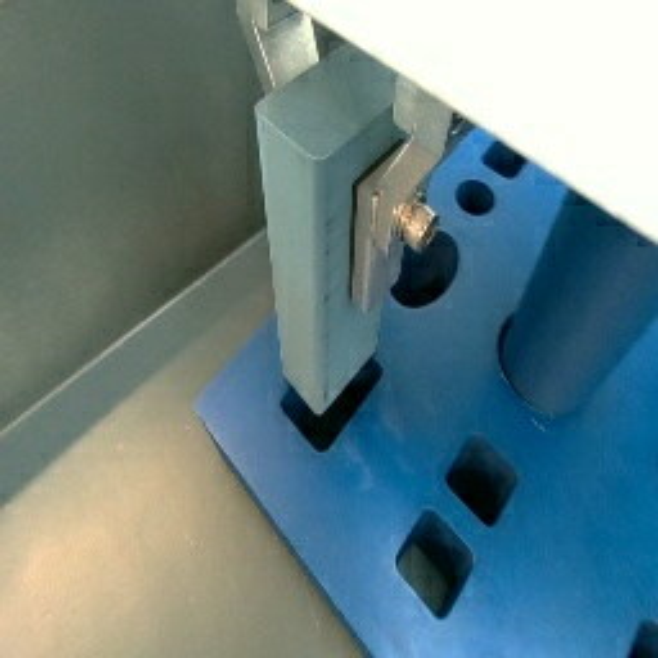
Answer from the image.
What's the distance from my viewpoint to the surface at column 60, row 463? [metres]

About 0.230 metres.

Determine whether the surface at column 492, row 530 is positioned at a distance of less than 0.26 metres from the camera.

Yes

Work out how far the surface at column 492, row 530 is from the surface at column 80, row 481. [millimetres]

I get 214 millimetres.

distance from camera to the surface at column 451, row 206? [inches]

It's about 9.0 inches away.

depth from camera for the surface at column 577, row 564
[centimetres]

Roughly 14.7 centimetres.

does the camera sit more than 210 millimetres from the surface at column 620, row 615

No

